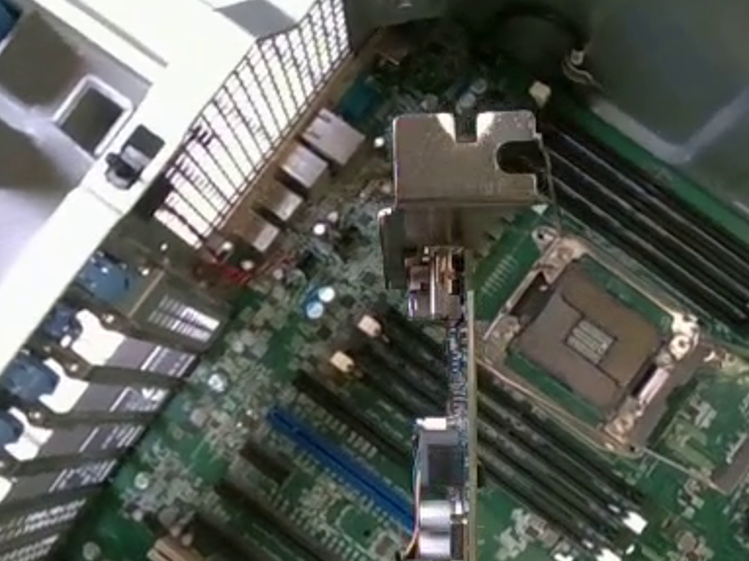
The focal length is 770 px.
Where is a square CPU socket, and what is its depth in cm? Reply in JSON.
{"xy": [585, 337], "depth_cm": 36.1}
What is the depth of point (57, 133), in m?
0.400
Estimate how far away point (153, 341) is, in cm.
29.7
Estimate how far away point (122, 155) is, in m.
0.222
